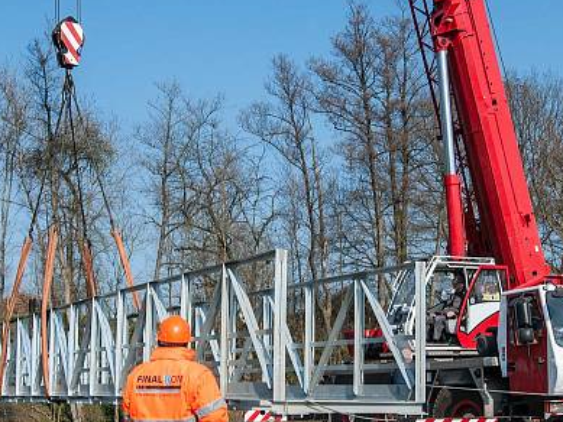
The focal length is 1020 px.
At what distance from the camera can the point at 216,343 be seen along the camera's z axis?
10.2 m

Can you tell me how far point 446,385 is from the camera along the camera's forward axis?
45.5 ft

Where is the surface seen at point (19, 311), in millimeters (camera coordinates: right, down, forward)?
(-8292, 3183, 32006)

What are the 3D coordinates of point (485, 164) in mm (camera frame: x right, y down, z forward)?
(2828, -647, 14206)

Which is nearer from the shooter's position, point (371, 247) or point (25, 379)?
point (25, 379)

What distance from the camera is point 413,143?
98.9 ft

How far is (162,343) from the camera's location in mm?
6255

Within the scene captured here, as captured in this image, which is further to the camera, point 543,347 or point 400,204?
point 400,204

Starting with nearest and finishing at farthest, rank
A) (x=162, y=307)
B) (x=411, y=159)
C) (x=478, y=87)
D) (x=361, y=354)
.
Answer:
(x=361, y=354) < (x=162, y=307) < (x=478, y=87) < (x=411, y=159)

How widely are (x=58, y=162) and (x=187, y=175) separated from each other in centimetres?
1654

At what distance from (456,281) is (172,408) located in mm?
8711

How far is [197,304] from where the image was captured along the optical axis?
448 inches

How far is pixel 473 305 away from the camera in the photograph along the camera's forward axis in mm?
13869

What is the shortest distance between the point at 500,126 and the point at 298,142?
2094 cm

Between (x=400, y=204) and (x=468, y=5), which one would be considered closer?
(x=468, y=5)

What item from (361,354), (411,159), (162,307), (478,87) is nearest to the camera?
(361,354)

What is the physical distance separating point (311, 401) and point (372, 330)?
595cm

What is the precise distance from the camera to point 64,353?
1293cm

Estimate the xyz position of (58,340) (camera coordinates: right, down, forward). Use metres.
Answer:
(-2.88, 1.67, 13.04)

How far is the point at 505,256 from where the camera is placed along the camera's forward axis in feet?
45.9

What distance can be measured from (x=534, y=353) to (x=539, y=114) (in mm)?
22004

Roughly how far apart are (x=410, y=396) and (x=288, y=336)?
1.34 metres

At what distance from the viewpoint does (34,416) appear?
2921 centimetres
